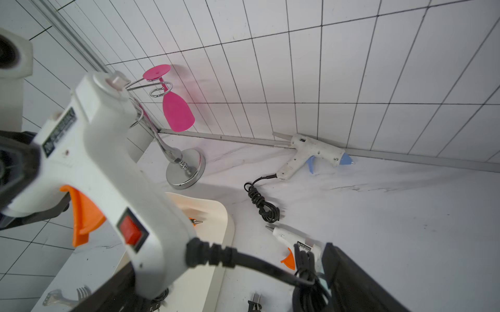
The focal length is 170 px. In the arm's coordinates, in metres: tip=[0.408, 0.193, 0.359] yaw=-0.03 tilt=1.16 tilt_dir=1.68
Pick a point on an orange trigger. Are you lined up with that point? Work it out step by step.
Orange trigger: pixel (289, 261)
Going straight down, the gripper lands at: (293, 292)
Error right in the image: about -0.001 m
Error up in the image: about 0.051 m
Image right, in the arm's axes = (cos(yaw), sin(yaw)) = (cos(-0.03), sin(-0.03)) = (1.000, -0.030)
Image up, in the arm's axes = (-sin(yaw), cos(yaw)) = (0.030, 1.000)
Move = error right * image right + error up * image up = -0.001 * (1.000, -0.030) + 0.051 * (0.030, 1.000) = (0.001, 0.051) m
Target = tip + move = (0.408, 0.193) + (0.001, 0.051) = (0.409, 0.244) m
Distance to move = sqrt(0.001^2 + 0.051^2) = 0.051 m
Lined up (within 0.02 m)? 0.051 >= 0.02, so no
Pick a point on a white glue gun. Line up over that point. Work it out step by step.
White glue gun: pixel (310, 147)
Going straight down, the gripper lands at: (293, 292)
Error right in the image: about 0.096 m
Error up in the image: about 0.297 m
Image right, in the arm's axes = (cos(yaw), sin(yaw)) = (cos(-0.03), sin(-0.03)) = (1.000, -0.030)
Image up, in the arm's axes = (-sin(yaw), cos(yaw)) = (0.030, 1.000)
Move = error right * image right + error up * image up = 0.096 * (1.000, -0.030) + 0.297 * (0.030, 1.000) = (0.105, 0.294) m
Target = tip + move = (0.408, 0.193) + (0.105, 0.294) = (0.513, 0.487) m
Distance to move = sqrt(0.105^2 + 0.294^2) = 0.312 m
Lined up before the move (within 0.02 m)? 0.312 >= 0.02, so no
